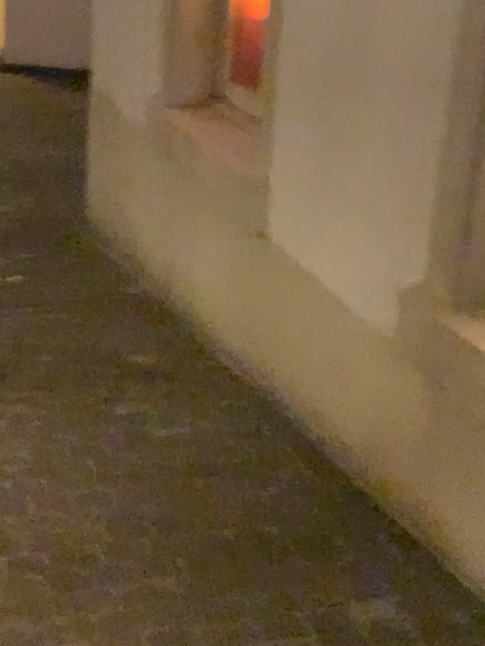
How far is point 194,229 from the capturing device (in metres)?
4.51

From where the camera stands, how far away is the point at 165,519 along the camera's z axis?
9.90ft

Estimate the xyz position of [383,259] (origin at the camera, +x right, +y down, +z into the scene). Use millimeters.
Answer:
(348, -157, 3110)

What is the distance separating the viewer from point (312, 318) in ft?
11.6

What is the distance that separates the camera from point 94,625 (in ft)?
8.29

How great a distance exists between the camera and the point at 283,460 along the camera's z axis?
11.1ft

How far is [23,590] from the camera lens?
2.67 meters

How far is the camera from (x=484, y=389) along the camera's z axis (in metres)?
2.59

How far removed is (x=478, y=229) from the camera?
2.74m

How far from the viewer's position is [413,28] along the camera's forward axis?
2896 millimetres
